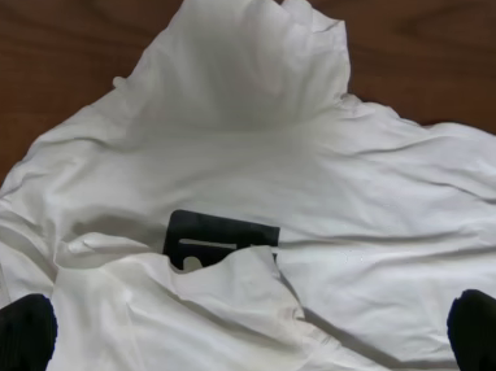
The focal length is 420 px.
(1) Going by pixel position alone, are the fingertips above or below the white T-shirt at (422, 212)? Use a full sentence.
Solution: In the frame, the fingertips are below the white T-shirt at (422, 212).
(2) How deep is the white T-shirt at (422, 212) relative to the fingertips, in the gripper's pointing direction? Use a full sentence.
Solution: In the pointing direction, the distance still to close between the jaws and the white T-shirt at (422, 212) is 23.7 cm.
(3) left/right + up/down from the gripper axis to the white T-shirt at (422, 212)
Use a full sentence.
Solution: To center the white T-shirt at (422, 212) on the tool axis, the gripper moves 14.5 cm to the right and 12.3 cm down.
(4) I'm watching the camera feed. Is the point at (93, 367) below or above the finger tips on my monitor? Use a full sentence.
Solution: In the camera image, the point at (93, 367) is below the finger tips.
